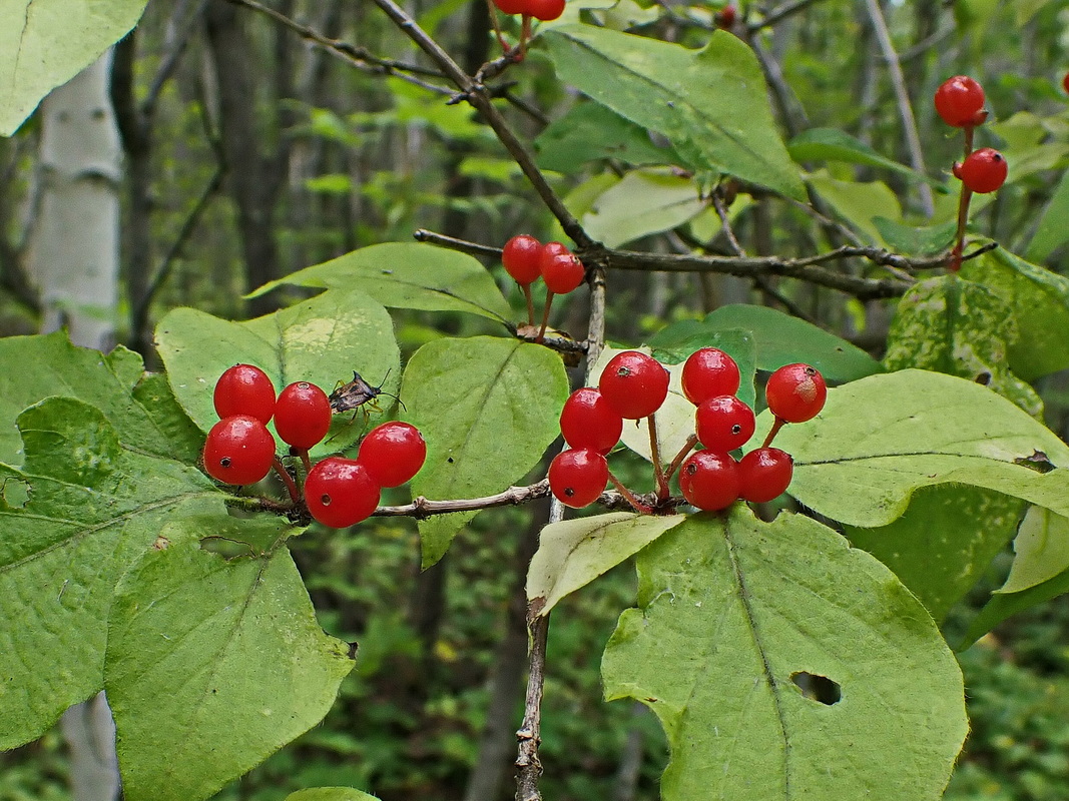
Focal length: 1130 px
**How far is the point at (903,399) from me, looking through this camera? Roughly is fine.**
0.12 m

**Work out which of the green leaf near (408,278) and the red berry near (238,450) is closer to the camera.**
the red berry

**distance camera the cluster of red berry near (712,421)
Roughly is fine.**
0.11 m

**What distance is there between the cluster of red berry near (712,421) and the green leaf near (408,278)? Roughly is fine.**
0.06 m

**Can you tell me whether the point at (950,309) or the point at (624,391) is closer to the camera?**
the point at (624,391)

**Please verify whether the lens is less than 0.06 m from the point at (929,404).**
no

